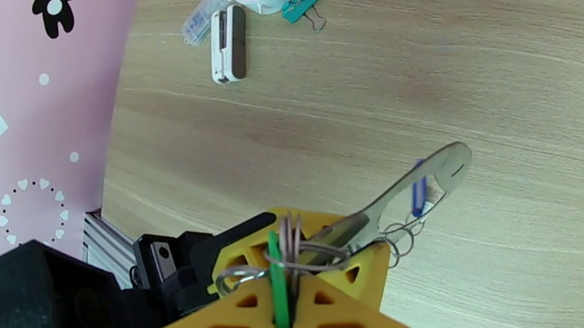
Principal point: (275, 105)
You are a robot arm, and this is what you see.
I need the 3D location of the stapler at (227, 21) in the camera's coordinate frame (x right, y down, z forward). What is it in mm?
(-72, -118, 494)
